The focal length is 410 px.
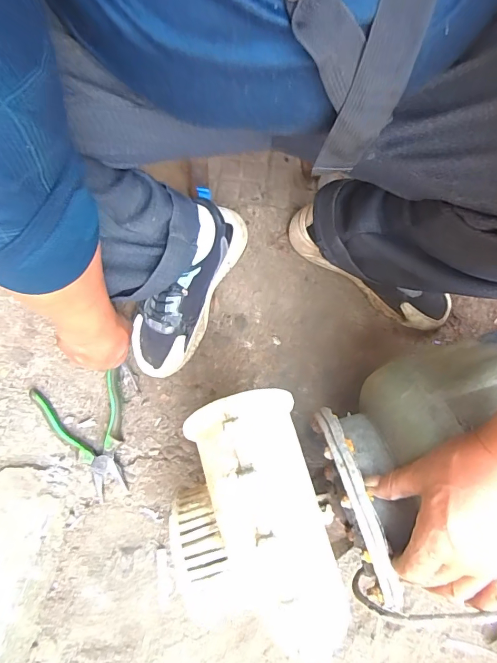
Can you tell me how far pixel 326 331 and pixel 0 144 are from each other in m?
0.504

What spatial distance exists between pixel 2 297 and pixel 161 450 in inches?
13.57

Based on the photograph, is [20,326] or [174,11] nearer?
[174,11]

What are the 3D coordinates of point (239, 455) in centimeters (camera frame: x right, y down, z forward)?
(-0.8, 11.0, 36.8)

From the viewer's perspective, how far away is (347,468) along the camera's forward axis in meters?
0.389

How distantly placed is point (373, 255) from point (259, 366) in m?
0.231

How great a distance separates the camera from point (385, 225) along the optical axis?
1.560 feet

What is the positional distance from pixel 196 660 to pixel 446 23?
2.280 feet

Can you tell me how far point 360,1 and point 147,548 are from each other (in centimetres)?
62.0

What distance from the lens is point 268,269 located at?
2.194 ft

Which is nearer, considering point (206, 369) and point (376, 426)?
point (376, 426)

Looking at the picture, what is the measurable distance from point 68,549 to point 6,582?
8.2 centimetres

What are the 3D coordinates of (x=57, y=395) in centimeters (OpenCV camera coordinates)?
(-28.2, 9.4, 60.8)

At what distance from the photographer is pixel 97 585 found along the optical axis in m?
0.556

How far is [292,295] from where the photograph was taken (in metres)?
0.659

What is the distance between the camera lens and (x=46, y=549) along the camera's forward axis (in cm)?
54.6

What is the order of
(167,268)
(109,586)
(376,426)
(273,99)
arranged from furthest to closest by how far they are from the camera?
(109,586), (167,268), (376,426), (273,99)

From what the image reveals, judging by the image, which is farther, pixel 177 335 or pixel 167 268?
pixel 177 335

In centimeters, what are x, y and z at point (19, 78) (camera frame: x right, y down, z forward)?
(-11.2, -12.3, 20.1)

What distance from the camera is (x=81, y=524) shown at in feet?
1.895

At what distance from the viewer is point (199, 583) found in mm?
412

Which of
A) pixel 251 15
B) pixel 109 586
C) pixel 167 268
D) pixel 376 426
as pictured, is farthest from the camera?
pixel 109 586

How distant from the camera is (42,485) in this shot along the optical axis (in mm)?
563
